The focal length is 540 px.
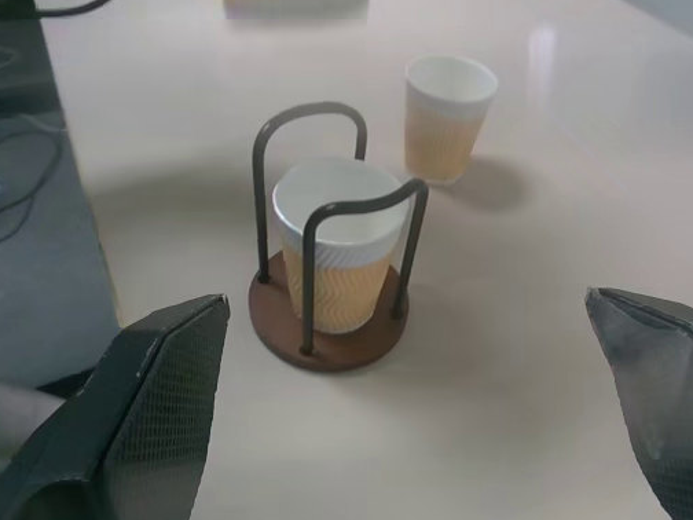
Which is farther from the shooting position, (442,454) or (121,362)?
(442,454)

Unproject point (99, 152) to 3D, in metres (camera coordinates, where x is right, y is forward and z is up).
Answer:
(-0.201, 0.448, 0.088)

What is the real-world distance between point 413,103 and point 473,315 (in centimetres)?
16.5

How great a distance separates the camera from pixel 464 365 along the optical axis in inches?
12.86

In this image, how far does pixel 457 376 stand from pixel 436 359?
0.016 meters

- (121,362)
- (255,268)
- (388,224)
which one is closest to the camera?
(121,362)

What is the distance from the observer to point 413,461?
283mm

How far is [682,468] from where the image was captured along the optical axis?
0.243 ft

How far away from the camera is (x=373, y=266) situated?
284 millimetres

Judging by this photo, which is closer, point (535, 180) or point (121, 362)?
point (121, 362)

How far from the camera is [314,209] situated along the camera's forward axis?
26.9 cm

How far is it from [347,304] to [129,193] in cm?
21.3

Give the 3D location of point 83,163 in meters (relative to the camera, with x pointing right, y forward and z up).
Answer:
(-0.209, 0.435, 0.077)

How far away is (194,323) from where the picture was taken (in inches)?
3.37

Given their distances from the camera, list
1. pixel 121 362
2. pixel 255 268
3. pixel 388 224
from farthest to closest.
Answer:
pixel 255 268 > pixel 388 224 > pixel 121 362

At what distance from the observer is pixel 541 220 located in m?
0.427

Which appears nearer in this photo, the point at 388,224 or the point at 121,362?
the point at 121,362

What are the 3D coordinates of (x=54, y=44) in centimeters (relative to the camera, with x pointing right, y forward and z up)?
(-29.8, 55.9, 22.0)

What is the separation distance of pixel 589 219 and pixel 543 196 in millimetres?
41

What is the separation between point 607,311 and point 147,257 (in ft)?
1.072

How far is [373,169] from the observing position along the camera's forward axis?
0.917 feet

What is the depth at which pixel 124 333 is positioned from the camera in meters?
0.078

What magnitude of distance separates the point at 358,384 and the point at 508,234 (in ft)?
0.585
